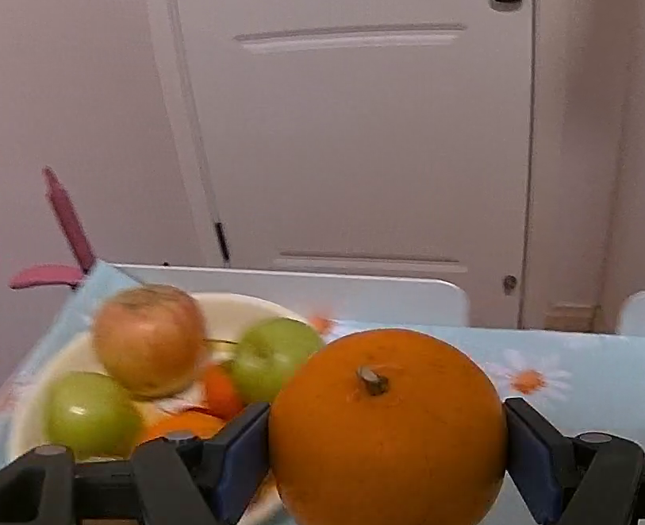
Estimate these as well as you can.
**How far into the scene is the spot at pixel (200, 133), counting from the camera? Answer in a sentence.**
The estimated depth of the spot at pixel (200, 133) from the camera is 138.2 cm.

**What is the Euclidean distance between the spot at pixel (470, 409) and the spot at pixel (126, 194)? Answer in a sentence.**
The straight-line distance between the spot at pixel (470, 409) and the spot at pixel (126, 194) is 121.0 cm.

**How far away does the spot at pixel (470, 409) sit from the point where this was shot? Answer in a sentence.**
Seen from the camera, the spot at pixel (470, 409) lies at a depth of 12.3 cm.

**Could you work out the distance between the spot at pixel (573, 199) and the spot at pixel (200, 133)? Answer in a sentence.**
In the real scene, the spot at pixel (573, 199) and the spot at pixel (200, 133) are separated by 88.0 cm, point to point.

